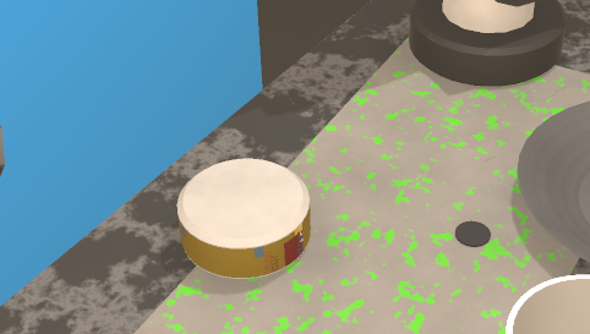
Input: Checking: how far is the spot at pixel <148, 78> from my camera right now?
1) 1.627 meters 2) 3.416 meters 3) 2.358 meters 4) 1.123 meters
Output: 4
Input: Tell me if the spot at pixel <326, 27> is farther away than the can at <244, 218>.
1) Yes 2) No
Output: 1
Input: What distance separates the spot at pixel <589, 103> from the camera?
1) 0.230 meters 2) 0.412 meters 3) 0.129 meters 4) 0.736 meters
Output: 4
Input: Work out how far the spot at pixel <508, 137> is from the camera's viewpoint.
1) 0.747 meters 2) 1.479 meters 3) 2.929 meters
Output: 1
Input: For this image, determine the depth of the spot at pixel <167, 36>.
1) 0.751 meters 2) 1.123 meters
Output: 2
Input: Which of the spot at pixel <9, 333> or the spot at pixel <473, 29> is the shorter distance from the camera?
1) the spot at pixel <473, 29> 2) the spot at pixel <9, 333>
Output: 2
